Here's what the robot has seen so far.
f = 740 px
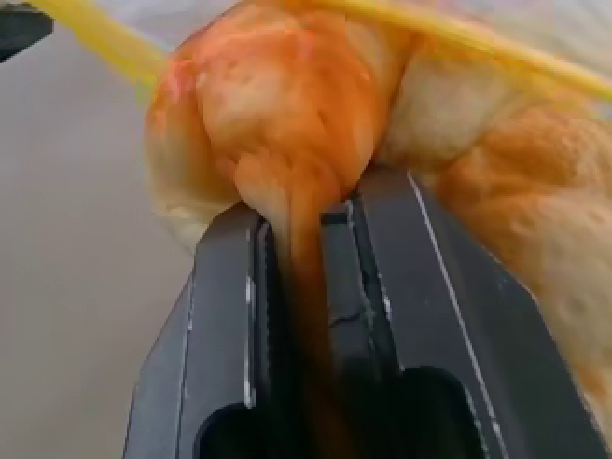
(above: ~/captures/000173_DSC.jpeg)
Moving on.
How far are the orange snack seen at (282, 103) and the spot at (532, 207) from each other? That's roughly 33 mm.
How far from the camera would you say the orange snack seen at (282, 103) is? Its depth is about 86 mm.
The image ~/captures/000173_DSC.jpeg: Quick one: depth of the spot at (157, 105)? Depth: 98 mm.
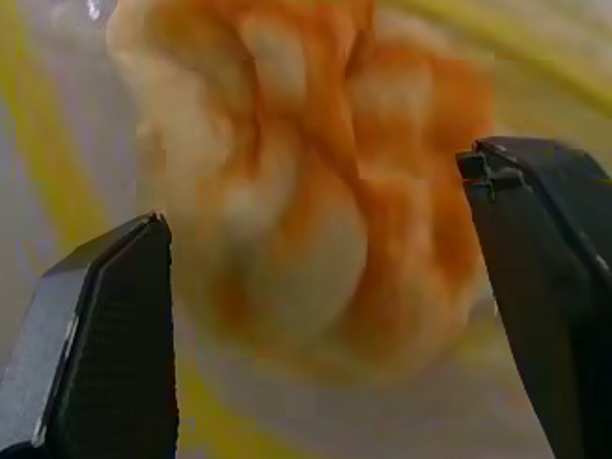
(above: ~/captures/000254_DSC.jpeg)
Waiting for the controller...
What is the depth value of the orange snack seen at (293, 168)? I'd estimate 100 mm.
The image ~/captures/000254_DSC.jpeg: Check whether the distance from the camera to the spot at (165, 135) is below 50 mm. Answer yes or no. No
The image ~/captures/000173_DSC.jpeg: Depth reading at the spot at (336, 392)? Roughly 70 mm from the viewpoint.
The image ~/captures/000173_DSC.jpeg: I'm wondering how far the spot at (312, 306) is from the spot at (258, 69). Straight line: 31 mm.
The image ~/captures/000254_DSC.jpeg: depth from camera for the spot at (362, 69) 106 mm.
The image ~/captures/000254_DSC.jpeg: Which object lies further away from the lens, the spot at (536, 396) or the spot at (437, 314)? I'd go with the spot at (437, 314).
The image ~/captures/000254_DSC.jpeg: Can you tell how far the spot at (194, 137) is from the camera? Somewhere near 102 mm.
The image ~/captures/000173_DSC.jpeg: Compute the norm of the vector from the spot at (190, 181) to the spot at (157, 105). Looks like 12 mm.
